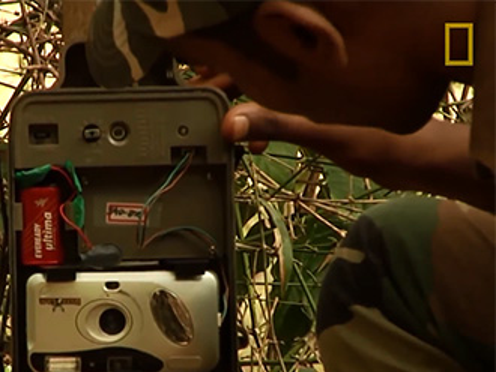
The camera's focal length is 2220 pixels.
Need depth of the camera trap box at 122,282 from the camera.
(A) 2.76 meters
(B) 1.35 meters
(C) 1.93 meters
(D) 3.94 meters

B

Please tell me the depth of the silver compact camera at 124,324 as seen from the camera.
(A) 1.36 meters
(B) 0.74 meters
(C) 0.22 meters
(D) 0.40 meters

A

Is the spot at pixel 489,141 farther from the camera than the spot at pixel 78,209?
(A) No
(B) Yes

A

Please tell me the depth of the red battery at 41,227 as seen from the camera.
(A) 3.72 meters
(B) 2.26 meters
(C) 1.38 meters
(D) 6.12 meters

C

